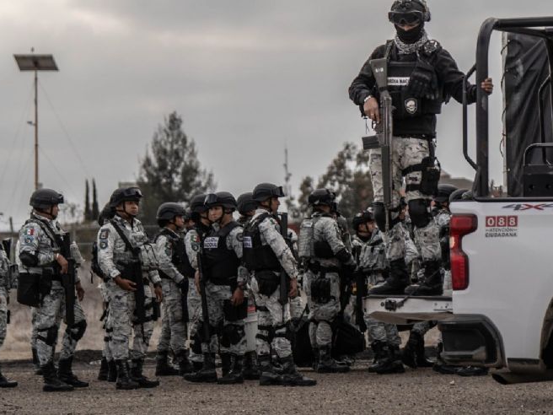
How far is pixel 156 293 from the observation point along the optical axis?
1555 centimetres

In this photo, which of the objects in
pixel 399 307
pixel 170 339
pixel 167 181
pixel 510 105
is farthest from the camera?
pixel 167 181

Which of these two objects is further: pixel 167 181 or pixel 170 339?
pixel 167 181

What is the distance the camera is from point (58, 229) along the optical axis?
1514cm

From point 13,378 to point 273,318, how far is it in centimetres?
412

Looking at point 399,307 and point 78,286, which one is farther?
point 78,286

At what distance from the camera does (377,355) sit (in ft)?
54.3

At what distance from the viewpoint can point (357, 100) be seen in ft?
34.9

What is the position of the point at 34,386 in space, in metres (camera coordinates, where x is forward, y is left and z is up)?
(15.44, 3.00, -2.22)

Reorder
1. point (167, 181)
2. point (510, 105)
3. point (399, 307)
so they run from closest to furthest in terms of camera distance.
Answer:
point (399, 307) → point (510, 105) → point (167, 181)

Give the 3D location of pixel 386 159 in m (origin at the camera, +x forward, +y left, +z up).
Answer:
(10.38, -0.91, 0.39)

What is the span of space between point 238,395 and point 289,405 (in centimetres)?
153

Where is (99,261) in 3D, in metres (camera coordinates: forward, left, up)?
(14.67, 2.08, -0.64)

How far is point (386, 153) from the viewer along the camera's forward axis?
10362 millimetres

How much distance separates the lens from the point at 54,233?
14.9 m

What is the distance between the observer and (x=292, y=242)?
16.6 meters

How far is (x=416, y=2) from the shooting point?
10557 mm

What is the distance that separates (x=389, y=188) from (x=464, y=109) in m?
1.25

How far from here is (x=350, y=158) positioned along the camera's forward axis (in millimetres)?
46424

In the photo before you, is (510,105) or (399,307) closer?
(399,307)

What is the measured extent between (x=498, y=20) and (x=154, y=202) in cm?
5655

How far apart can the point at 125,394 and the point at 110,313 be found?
127 centimetres

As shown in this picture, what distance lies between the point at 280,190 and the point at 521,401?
4.31 meters
